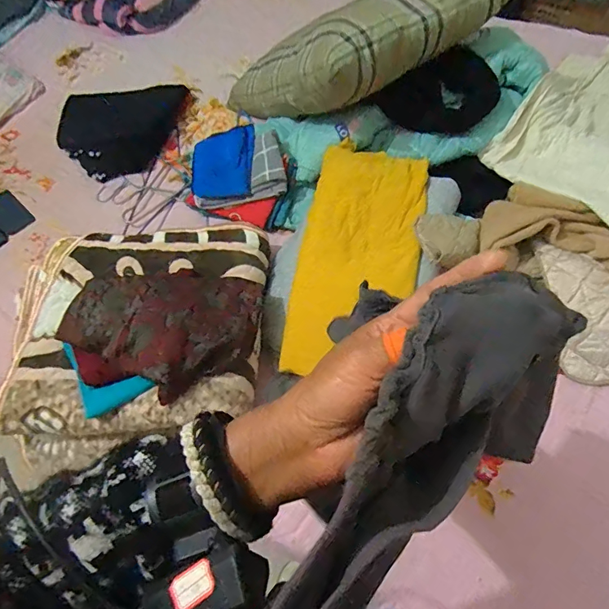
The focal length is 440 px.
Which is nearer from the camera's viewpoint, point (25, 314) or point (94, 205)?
point (25, 314)

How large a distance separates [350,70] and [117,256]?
2.121ft

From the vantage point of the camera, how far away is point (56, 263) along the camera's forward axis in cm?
99.1

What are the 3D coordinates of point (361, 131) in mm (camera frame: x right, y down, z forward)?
(145, -437, 1114)

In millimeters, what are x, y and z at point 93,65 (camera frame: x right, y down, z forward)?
(-668, -759, 1396)

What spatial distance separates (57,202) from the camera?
1.19 metres

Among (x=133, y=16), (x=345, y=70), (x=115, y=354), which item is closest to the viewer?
(x=115, y=354)

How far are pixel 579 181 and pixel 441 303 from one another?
99.7 cm

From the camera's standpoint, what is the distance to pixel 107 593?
0.26 m

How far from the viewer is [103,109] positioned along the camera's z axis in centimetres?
125.1

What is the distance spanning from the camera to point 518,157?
1.10 meters

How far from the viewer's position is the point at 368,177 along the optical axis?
1.06m

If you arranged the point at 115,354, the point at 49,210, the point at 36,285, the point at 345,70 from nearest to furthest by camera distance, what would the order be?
the point at 115,354 → the point at 345,70 → the point at 36,285 → the point at 49,210

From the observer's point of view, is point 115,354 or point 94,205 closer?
point 115,354

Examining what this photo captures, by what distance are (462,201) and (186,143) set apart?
76.3cm

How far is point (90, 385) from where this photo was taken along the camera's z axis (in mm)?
835

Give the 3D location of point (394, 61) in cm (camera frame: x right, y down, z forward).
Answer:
(19.5, -52.7, 95.5)

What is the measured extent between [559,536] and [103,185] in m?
1.33

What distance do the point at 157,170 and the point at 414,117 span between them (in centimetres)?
70.9

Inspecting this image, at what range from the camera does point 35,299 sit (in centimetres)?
98.5

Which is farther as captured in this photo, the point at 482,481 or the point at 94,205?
the point at 94,205

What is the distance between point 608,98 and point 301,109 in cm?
93.4

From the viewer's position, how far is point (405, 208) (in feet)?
3.30
